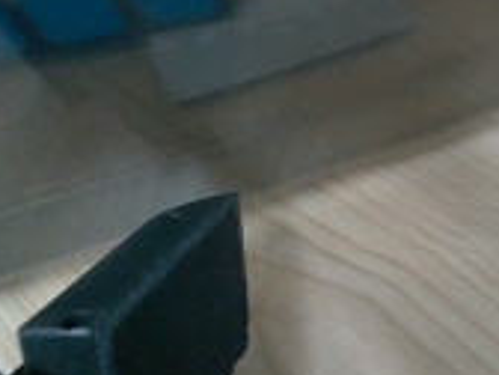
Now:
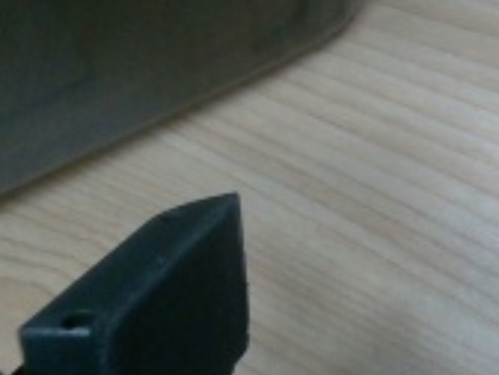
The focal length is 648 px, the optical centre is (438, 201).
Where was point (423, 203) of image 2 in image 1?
out of view
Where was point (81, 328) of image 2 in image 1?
on the gripper
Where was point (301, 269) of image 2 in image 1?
out of view
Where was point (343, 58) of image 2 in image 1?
out of view
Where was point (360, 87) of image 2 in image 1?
out of view
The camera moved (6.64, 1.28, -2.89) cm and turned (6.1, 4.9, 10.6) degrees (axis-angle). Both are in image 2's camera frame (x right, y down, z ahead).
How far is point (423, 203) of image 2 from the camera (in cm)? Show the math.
Match in image 1: out of view, so can't triangulate
Estimated depth ≈ 14.0 cm
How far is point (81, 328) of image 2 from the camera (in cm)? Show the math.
Match in image 1: it moves with the camera, so can't triangulate
Estimated depth ≈ 6.1 cm
